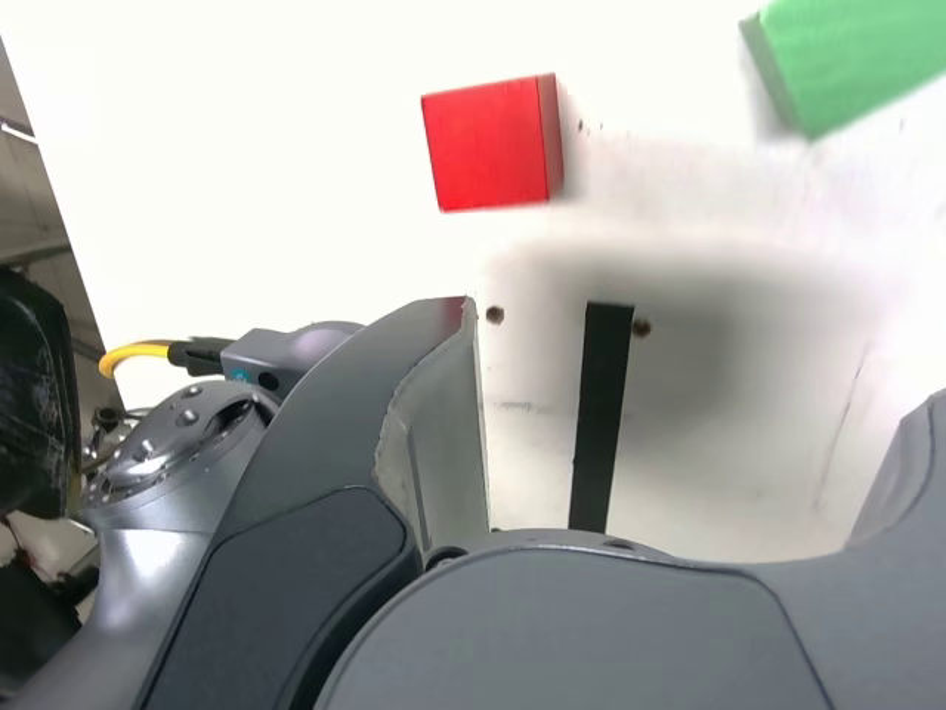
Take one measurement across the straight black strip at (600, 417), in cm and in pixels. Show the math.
True size ≈ 1.9 cm
Edge pixels: (579, 415), (620, 420)
Size in the image = √((620 - 579)² + (420 - 415)²) = 41 px
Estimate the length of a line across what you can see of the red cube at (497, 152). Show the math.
True size ≈ 3.8 cm
Edge pixels: (487, 85), (505, 205)
Size in the image = √((505 - 487)² + (205 - 85)²) = 121 px
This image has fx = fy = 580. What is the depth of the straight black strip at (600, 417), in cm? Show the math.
Distance from the camera = focal length · true size / size in the image = 580 · 1.9 / 41 = 26.9 cm
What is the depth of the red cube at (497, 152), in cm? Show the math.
Distance from the camera = focal length · true size / size in the image = 580 · 3.8 / 121 = 18.2 cm
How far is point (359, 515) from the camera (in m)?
0.071
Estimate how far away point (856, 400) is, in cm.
23.9
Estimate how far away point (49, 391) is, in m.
0.841
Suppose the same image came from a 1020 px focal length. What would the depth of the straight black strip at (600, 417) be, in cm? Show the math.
Distance from the camera = focal length · true size / size in the image = 1020 · 1.9 / 41 = 47.3 cm
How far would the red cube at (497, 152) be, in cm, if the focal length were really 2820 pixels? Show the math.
Distance from the camera = focal length · true size / size in the image = 2820 · 3.8 / 121 = 88.6 cm
